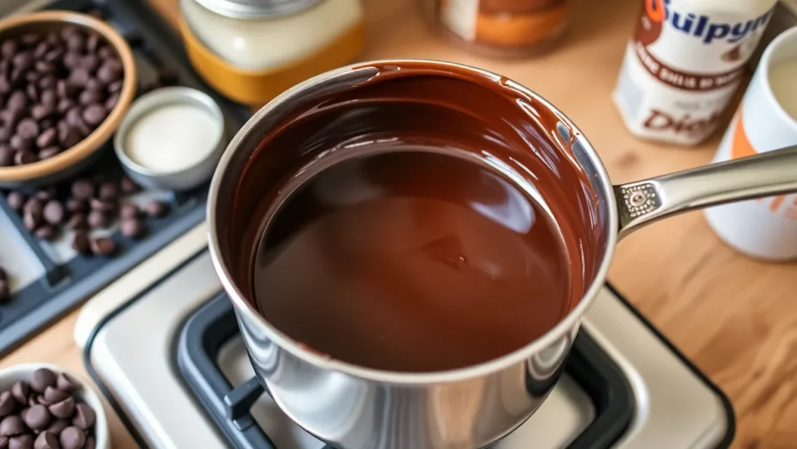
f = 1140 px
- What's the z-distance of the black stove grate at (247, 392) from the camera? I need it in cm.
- 48.5 cm
